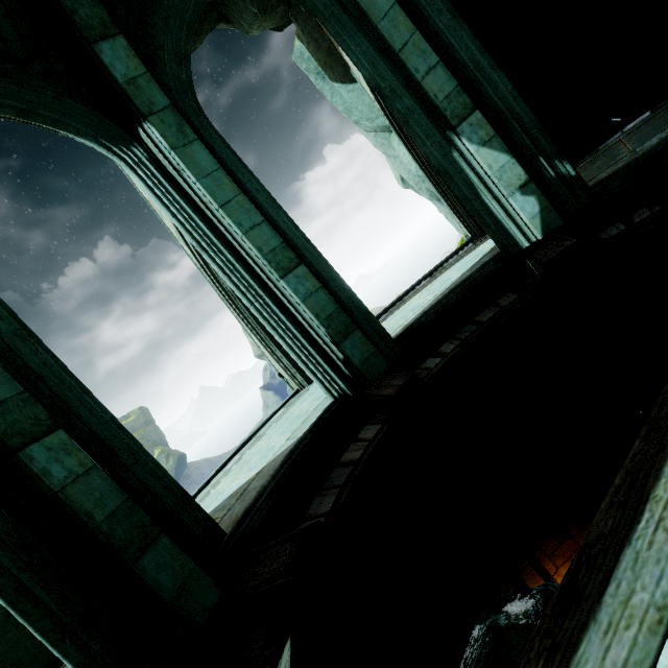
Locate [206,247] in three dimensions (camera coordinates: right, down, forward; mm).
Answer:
(-1815, -1223, 4742)

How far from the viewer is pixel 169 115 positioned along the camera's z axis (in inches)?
170

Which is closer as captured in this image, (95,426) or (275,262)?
(95,426)

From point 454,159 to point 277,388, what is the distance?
65364mm

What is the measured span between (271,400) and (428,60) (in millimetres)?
65384

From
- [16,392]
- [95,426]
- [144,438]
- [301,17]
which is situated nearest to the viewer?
[16,392]

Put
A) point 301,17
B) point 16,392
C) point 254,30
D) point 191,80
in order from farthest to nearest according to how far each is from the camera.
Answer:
point 301,17 > point 254,30 > point 191,80 > point 16,392

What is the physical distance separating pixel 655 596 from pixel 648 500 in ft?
1.23

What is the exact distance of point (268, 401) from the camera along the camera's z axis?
220 ft

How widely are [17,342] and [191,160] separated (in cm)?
291

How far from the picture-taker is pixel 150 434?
212 feet

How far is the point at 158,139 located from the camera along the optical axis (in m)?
4.32

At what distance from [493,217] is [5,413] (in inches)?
231

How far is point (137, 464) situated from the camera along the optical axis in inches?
127

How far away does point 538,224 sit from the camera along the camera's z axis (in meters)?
4.66

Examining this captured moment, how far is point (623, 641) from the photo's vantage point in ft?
3.56

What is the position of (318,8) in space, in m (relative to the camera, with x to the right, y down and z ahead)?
(-0.21, -4.59, 4.72)

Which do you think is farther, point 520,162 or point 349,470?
point 520,162

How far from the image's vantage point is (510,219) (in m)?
4.82

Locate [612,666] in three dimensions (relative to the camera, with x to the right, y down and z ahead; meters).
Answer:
(0.88, 1.05, 1.06)

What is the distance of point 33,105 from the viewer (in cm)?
413

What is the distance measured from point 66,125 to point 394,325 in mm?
5890

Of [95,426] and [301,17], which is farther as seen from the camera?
[301,17]
